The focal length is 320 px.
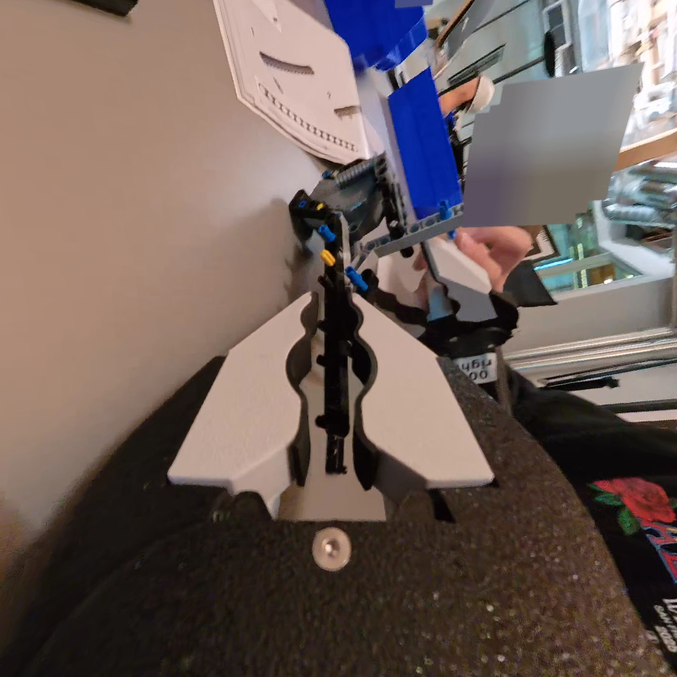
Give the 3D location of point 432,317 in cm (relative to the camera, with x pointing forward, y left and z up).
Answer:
(26.3, -7.7, 1.8)

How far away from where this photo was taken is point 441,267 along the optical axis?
180 millimetres

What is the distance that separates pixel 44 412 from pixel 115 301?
3.5 centimetres

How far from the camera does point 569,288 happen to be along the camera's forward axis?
4674mm

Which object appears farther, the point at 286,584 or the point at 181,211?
the point at 181,211

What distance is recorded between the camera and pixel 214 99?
15.3cm

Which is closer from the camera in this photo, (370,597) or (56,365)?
(370,597)

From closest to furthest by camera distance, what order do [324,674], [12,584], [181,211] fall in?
[324,674] < [12,584] < [181,211]

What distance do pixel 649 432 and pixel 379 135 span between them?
538 millimetres

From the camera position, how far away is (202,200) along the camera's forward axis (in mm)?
134

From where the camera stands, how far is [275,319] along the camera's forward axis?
0.372 ft

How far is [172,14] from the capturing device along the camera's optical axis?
13.8cm

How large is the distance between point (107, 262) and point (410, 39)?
655 millimetres

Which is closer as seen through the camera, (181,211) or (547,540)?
(547,540)

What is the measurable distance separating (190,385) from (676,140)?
4.65 meters

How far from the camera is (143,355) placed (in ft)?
0.33

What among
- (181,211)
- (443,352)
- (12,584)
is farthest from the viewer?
(443,352)

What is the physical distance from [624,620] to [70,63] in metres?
0.18

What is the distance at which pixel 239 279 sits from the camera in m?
0.14

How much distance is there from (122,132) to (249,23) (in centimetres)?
16.1

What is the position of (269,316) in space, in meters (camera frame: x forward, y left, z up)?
(0.159, 0.035, 0.012)

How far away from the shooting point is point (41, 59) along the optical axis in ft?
0.29

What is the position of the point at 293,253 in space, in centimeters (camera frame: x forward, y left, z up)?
(19.2, 2.8, 5.2)
